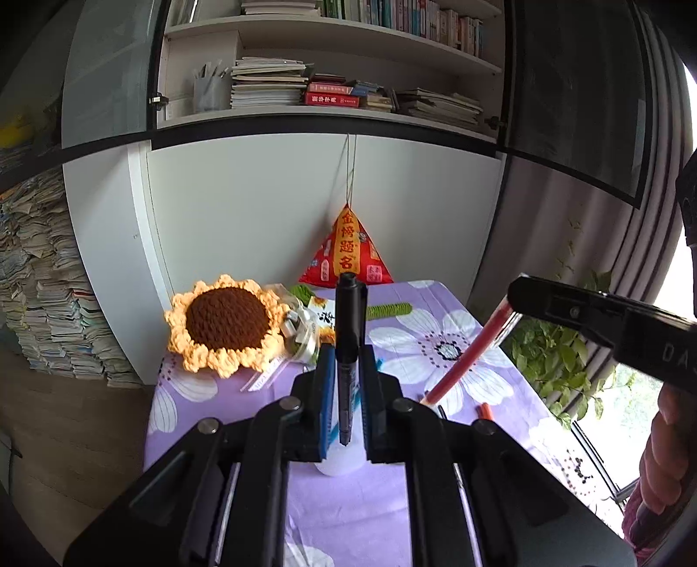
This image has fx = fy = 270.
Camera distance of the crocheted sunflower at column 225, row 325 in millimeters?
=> approx. 343 mm
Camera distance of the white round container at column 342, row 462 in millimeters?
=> approx. 227 mm
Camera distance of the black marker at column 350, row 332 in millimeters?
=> approx. 113 mm
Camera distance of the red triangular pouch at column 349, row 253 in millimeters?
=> approx. 605 mm
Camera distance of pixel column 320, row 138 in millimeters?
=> approx. 564 mm
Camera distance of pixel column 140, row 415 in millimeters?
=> approx. 696 mm
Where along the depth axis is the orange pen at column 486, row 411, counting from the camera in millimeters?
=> approx. 316 mm
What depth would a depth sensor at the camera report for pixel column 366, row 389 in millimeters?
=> approx. 88 mm
